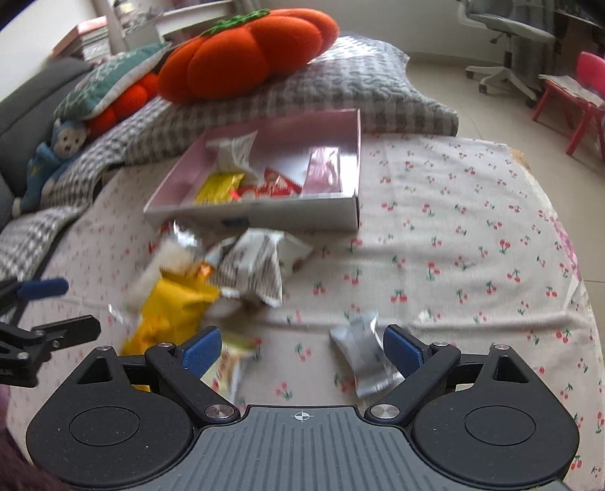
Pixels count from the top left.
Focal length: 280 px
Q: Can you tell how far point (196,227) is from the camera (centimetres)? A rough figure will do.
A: Approximately 28 centimetres.
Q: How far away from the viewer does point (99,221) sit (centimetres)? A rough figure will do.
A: Approximately 42 centimetres.
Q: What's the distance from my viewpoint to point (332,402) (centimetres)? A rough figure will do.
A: Close to 18 centimetres.
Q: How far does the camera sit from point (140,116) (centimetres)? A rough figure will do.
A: Estimated at 60 centimetres.
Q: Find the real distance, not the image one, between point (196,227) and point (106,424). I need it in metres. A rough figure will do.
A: Roughly 0.26 metres in a straight line.
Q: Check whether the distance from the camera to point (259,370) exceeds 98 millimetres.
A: Yes
